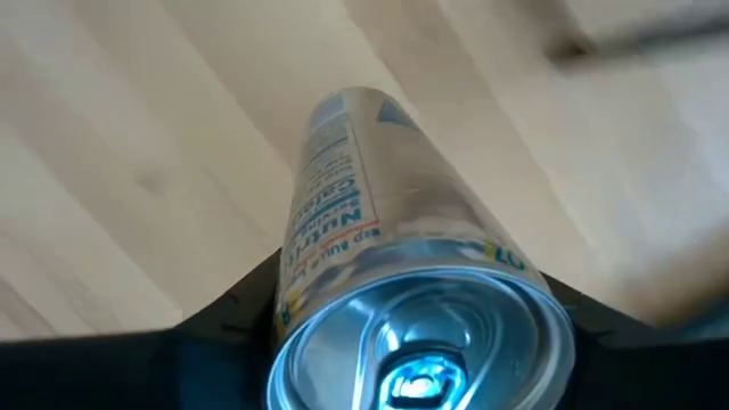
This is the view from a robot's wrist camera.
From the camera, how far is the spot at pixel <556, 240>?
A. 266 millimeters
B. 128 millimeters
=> A.
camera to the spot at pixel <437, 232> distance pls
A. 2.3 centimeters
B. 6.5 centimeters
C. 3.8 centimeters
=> B.
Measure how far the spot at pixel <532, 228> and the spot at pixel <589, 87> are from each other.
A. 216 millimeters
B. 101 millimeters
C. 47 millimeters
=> B.
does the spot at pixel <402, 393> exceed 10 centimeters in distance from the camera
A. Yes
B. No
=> B.
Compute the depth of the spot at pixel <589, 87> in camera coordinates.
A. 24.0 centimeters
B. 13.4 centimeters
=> A.
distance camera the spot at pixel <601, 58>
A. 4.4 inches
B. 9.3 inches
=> B.
